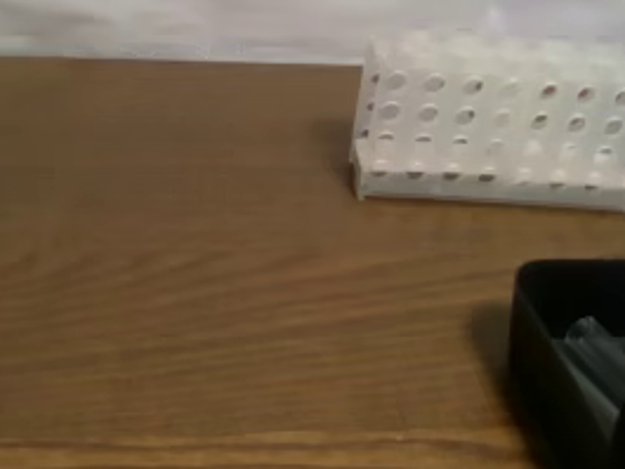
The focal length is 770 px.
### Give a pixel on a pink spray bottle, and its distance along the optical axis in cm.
I can't answer that: there isn't a pink spray bottle in the photo.

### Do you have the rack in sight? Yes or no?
yes

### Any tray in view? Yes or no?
yes

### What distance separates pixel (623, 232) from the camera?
Around 48.4cm.

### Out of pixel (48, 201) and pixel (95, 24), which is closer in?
Pixel (48, 201).

